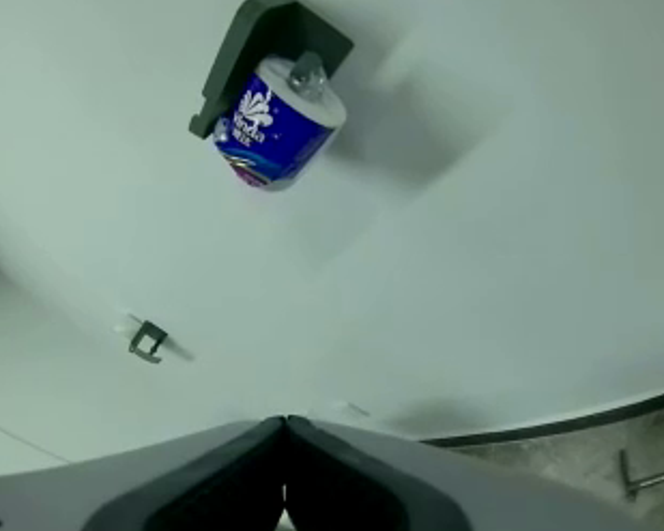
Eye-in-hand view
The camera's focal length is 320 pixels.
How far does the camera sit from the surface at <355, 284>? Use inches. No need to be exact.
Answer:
23 in
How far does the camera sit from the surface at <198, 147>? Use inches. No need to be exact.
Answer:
18 in
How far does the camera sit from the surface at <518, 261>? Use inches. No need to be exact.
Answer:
18 in
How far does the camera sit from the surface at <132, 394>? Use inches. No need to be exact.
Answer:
71 in
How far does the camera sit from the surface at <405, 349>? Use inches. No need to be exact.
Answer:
28 in
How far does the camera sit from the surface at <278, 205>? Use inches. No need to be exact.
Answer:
20 in
